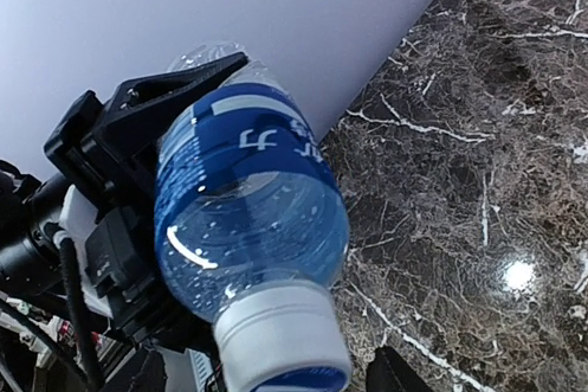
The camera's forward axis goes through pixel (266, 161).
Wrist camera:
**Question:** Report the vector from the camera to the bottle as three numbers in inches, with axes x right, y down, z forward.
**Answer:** [-0.1, 0.6, 4.2]

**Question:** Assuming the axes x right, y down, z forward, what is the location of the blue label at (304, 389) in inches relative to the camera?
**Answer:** [0.3, 2.0, 3.2]

